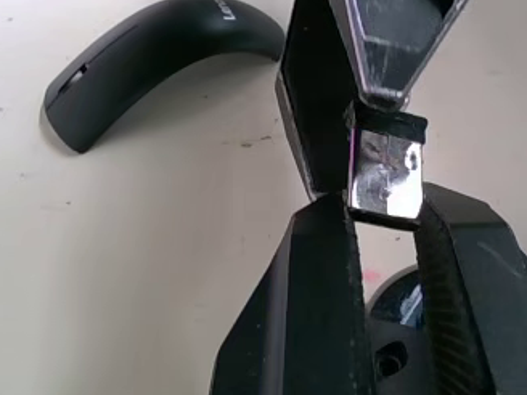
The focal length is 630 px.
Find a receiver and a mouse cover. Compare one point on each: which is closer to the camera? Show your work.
Receiver: at (384, 180), depth ≈ 9.3 cm
Mouse cover: at (155, 65), depth ≈ 27.0 cm
Depths: 9.3 < 27.0
Closer to the camera: receiver
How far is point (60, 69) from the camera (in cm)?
31.5
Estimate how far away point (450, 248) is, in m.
0.08
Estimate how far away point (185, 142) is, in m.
0.27
